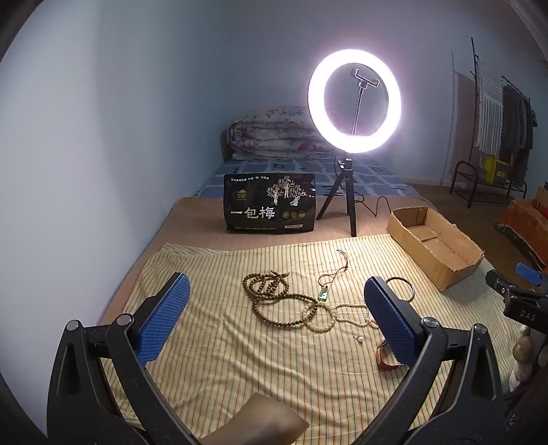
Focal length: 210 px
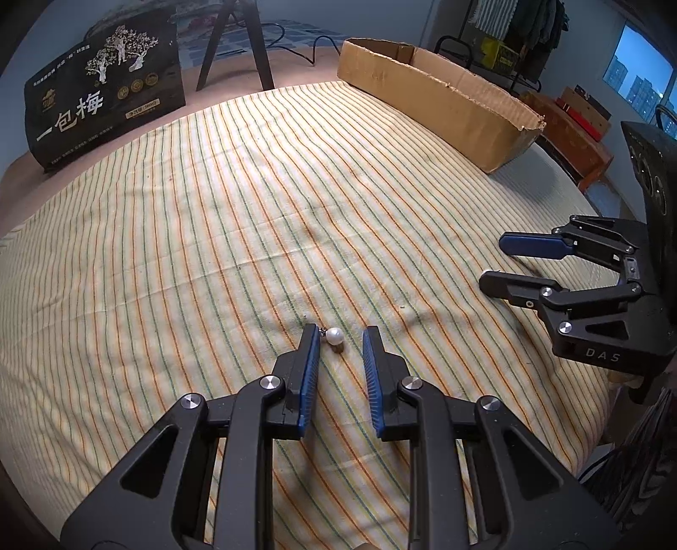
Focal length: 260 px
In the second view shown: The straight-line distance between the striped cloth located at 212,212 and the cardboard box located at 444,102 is 23.3 cm.
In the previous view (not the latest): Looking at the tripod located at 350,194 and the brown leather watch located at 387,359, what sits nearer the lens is the brown leather watch.
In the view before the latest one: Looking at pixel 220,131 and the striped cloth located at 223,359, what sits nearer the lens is the striped cloth located at 223,359.
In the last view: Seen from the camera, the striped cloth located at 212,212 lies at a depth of 15.3 cm.
